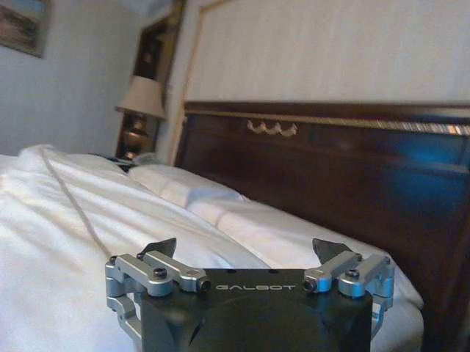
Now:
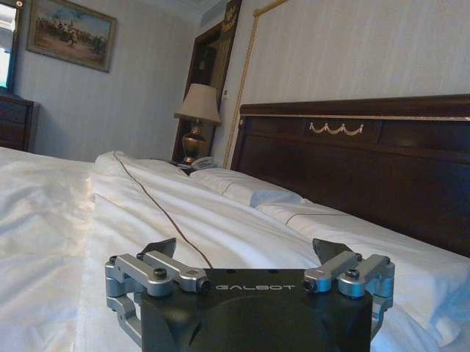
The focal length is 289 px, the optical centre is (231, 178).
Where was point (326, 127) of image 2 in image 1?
[264, 128]
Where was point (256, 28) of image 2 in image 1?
[202, 24]
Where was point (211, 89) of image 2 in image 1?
[156, 83]
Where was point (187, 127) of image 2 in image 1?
[129, 122]
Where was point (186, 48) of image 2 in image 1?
[131, 38]
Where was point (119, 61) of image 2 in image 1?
[54, 47]
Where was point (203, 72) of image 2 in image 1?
[148, 65]
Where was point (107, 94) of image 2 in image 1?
[40, 81]
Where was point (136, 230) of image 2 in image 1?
[42, 231]
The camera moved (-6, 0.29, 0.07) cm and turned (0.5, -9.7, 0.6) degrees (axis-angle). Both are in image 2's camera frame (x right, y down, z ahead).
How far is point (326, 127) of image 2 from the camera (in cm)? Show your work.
In image 1: (264, 128)
Lens distortion: small
Without the rotation = (264, 128) rotated by (-0.5, 9.7, -0.6) degrees = (314, 128)
Disparity in x = 314 − 326 = -12 px
Pixels from centre = 314 − 231 = 83 px
Depth = (focal length × move right − pixels from centre × move ahead) ÷ disparity = (289 × (-6) − 83 × 0.07) ÷ (-12) = (-1734 − 5.81) ÷ (-12) = -1739.81 ÷ (-12) = 145.0 cm
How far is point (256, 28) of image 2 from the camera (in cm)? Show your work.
In image 1: (202, 24)
Lens distortion: small
Without the rotation = (202, 24) rotated by (-0.5, 9.7, -0.6) degrees = (249, 28)
Disparity in x = 249 − 256 = -7 px, too small to triangulate
Depth ≈ 230.5 cm
